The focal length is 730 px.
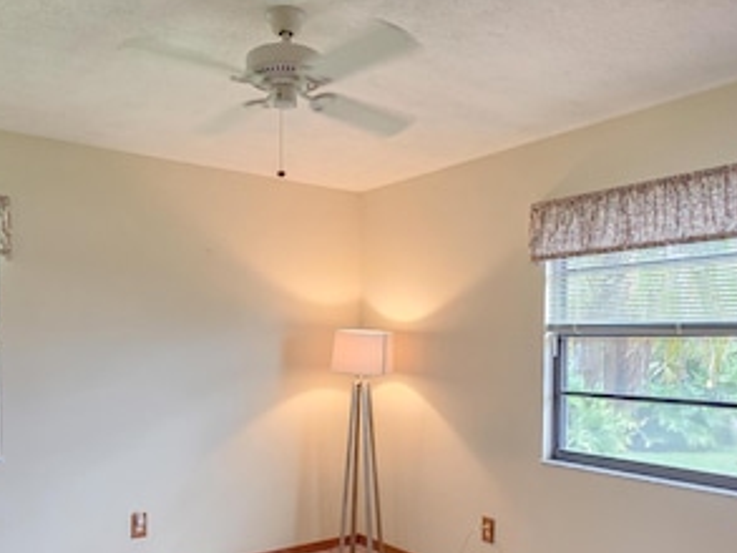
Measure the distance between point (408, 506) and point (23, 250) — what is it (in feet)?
8.44

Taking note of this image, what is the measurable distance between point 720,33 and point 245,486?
3.15 metres

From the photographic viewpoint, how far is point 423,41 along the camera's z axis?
100 inches

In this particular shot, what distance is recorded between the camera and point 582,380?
3.51 meters

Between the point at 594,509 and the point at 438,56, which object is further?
the point at 594,509

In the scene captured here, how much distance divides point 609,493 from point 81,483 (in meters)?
2.56

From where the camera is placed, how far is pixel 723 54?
271 centimetres

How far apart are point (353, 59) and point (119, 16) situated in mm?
740

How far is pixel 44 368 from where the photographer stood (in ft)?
11.4

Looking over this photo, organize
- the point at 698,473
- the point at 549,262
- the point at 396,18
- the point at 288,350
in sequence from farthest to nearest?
the point at 288,350 → the point at 549,262 → the point at 698,473 → the point at 396,18

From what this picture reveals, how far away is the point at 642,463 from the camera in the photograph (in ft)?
10.6

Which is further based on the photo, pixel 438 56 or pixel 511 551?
pixel 511 551

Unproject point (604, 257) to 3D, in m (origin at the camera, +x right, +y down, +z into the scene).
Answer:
(1.07, -0.07, 3.42)

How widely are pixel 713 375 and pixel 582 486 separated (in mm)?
769

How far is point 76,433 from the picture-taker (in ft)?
11.6

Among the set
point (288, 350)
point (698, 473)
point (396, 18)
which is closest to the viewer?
point (396, 18)

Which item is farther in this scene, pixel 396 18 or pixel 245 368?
pixel 245 368

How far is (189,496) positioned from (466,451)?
156 centimetres

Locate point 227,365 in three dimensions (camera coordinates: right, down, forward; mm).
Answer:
(-813, 523, 4094)

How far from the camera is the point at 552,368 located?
141 inches

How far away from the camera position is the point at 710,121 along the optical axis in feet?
10.00

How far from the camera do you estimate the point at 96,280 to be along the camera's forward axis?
3.67 metres

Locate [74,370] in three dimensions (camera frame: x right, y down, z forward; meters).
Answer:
(-1.49, 0.48, 3.56)
